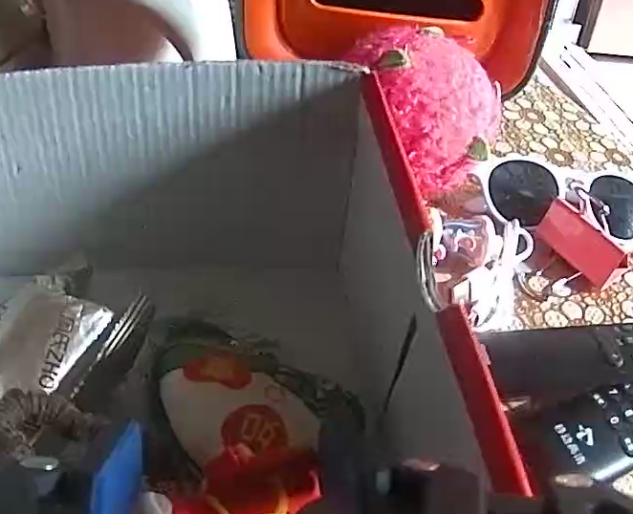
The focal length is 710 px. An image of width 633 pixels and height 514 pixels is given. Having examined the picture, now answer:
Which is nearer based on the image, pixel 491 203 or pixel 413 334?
pixel 413 334

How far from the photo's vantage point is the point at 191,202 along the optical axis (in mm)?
306

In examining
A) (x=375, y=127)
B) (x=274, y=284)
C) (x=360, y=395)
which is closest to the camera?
(x=375, y=127)

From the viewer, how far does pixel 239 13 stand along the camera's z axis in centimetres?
39.4

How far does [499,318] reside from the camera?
1.084ft

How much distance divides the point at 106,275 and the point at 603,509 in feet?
0.907

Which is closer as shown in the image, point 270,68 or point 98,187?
point 270,68

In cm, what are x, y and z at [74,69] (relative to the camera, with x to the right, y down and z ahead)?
(-9.2, -7.3, 25.5)

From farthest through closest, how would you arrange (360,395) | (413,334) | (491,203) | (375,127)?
(491,203), (360,395), (375,127), (413,334)

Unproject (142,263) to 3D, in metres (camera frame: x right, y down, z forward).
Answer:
(-0.080, 0.003, 0.324)

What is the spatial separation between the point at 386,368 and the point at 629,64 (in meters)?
1.776

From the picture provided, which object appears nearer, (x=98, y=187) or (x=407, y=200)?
(x=407, y=200)

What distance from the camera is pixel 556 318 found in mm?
339

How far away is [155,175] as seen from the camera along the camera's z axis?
29.4 cm

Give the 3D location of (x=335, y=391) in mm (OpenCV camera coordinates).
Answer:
(7, 49, 260)

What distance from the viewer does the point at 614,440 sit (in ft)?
0.887

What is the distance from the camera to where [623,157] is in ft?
1.489

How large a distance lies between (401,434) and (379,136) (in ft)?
0.346

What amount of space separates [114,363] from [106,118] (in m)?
0.097

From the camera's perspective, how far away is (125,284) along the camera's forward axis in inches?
12.66

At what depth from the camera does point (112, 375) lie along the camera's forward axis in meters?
0.253

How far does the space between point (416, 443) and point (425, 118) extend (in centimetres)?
18.3

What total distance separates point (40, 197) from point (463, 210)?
21.4 centimetres
